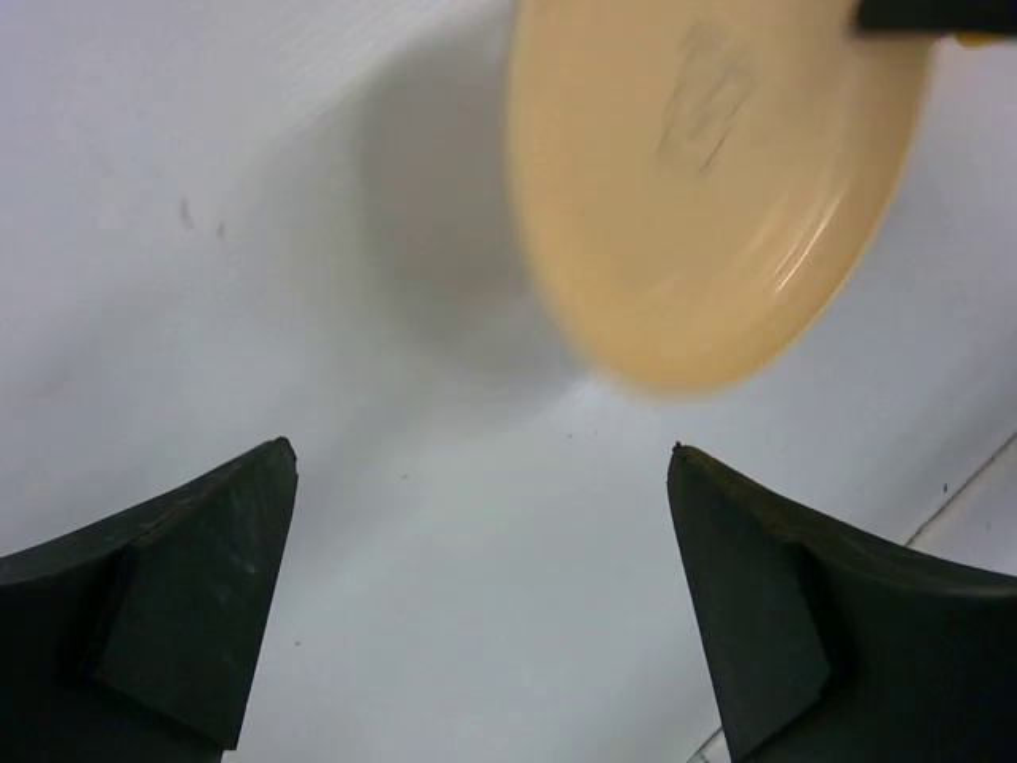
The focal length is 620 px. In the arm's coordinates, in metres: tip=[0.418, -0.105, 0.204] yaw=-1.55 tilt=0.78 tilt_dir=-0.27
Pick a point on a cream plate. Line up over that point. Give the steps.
Cream plate: pixel (707, 150)
Spot straight below the gripper: (403, 374)
Offset right in the image ≈ 0.098 m
Offset up in the image ≈ 0.091 m
Image right, in the arm's axes = (cos(yaw), sin(yaw)) = (cos(-1.55), sin(-1.55)) = (0.021, -1.000)
Image up, in the arm's axes = (-sin(yaw), cos(yaw)) = (1.000, 0.021)
Move = offset right × image right + offset up × image up = 0.098 × (0.021, -1.000) + 0.091 × (1.000, 0.021) = (0.093, -0.096) m
Goal = tip + move = (0.418, -0.105) + (0.093, -0.096) = (0.511, -0.201) m
Distance to move = √(0.093² + (-0.096)²) = 0.134 m
Lined up already (within 0.02 m)? 0.134 ≥ 0.02, so no
